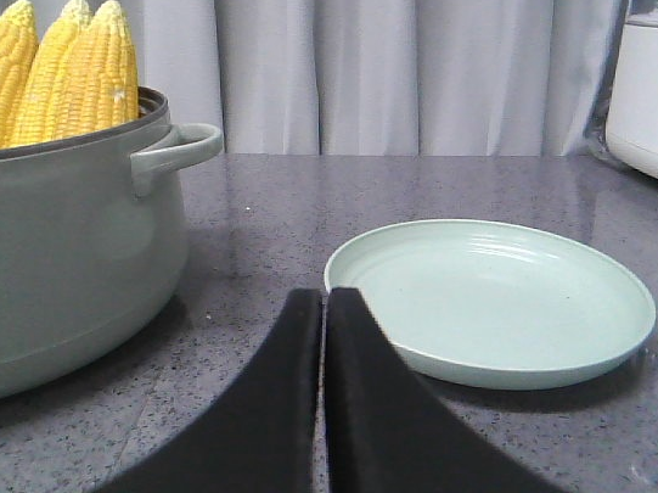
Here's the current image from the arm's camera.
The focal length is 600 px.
**Question:** The green plate at (491, 297) within 660 millimeters of the fingers' ends? Return a boolean.
**Answer:** True

**Question:** Robot self-check: advance 67 millimeters in gripper direction; still short of the pot at (51, 261)? Return a boolean.
**Answer:** True

**Question:** What's the lateral misalignment of the pot at (51, 261) relative to the jaws? Answer in a sentence.
**Answer:** The TCP must translate sideways to align with the pot at (51, 261), by 128 millimeters left.

